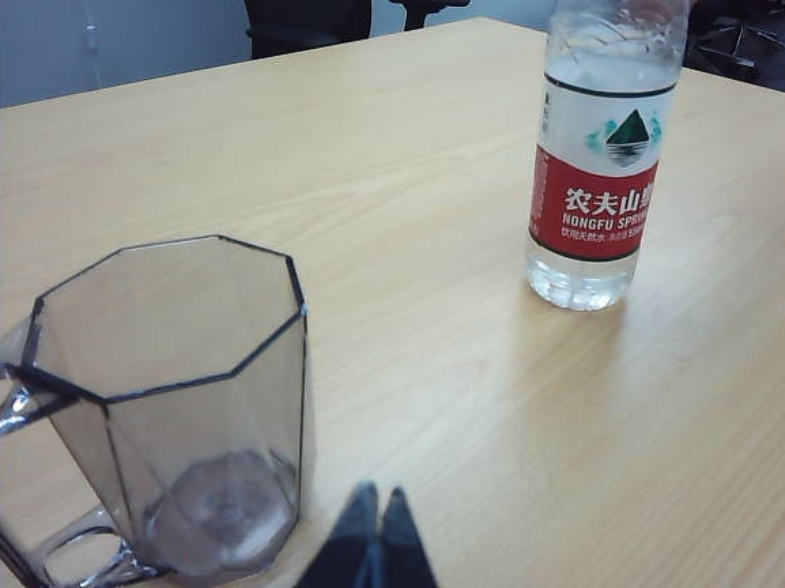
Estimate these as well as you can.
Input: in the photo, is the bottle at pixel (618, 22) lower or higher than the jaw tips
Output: Higher
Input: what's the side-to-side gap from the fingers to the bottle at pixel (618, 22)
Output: Right 8.3cm
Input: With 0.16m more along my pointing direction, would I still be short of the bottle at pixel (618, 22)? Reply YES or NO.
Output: YES
